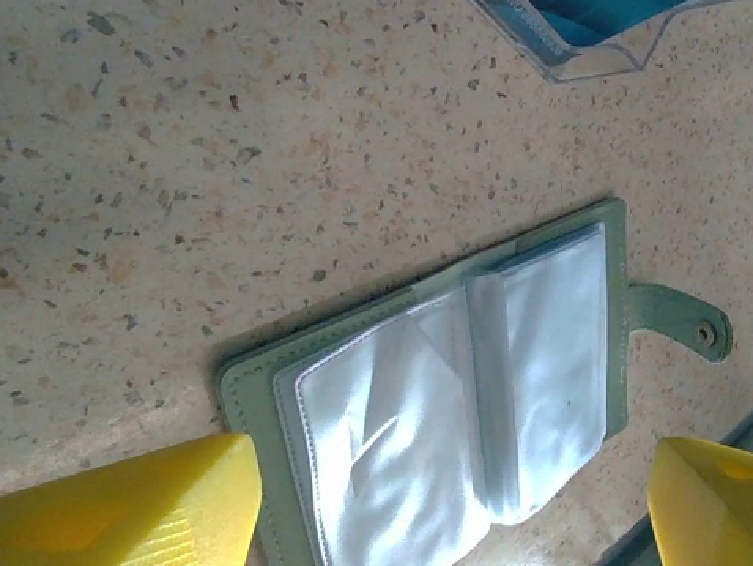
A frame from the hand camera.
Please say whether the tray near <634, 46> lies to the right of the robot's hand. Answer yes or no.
Yes.

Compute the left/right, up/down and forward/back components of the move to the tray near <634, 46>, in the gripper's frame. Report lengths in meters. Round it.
Right: 0.07 meters, then up: 0.03 meters, then forward: 0.17 meters.

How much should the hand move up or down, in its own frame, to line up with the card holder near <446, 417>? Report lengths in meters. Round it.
Down: 0.06 meters.

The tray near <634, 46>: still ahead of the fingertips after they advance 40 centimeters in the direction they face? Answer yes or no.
No.

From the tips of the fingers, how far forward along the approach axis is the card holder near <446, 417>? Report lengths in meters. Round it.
0.08 meters.

